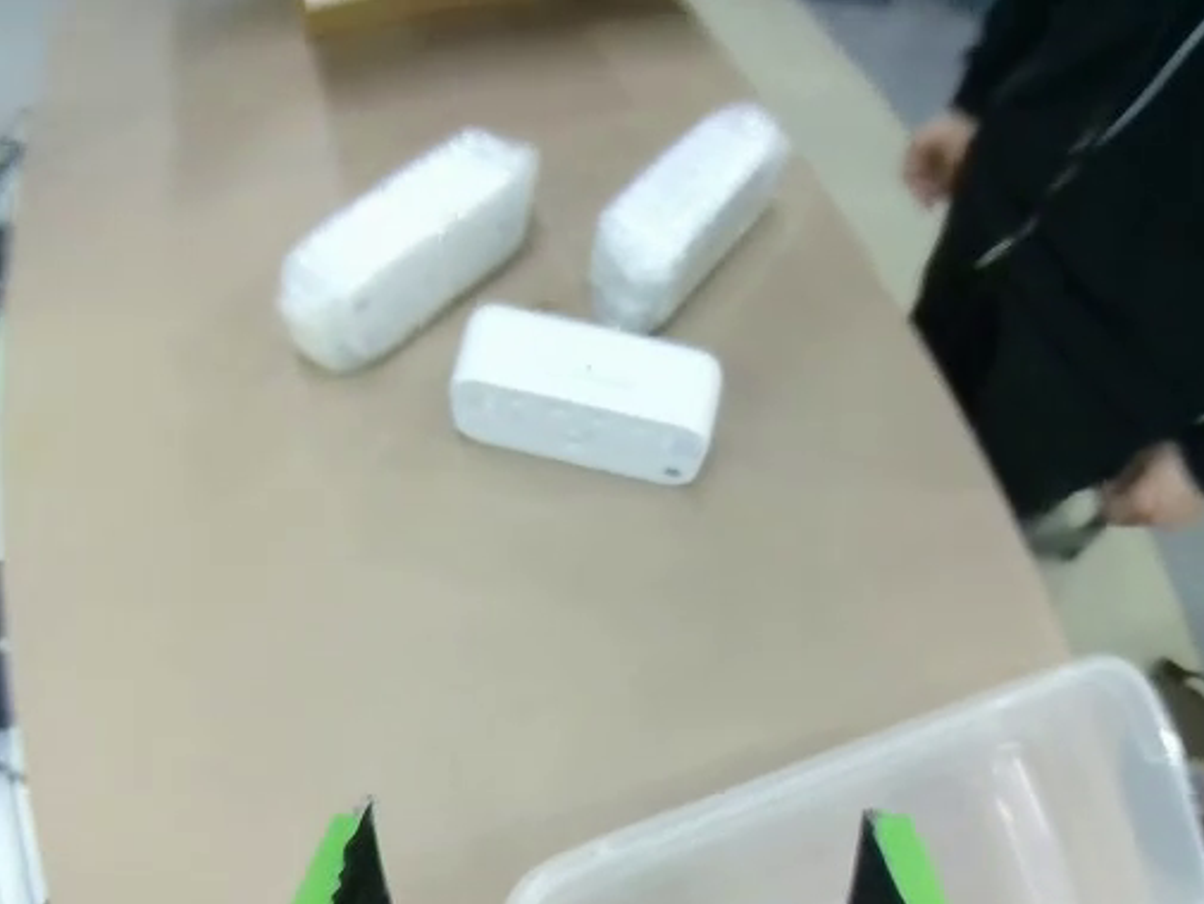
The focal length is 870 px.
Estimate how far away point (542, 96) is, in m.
0.589
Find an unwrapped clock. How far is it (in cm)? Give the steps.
Pixel: (585, 389)
Opposite edges: (453, 364), (713, 424)
Span in the image = √((713 - 453)² + (424 - 364)²) = 267 px
Physical span ≈ 13.3 cm
Depth = focal length × physical span / span in the image = 870 × 13.3 / 267 = 43.3 cm
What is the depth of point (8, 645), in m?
0.420
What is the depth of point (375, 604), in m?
0.445
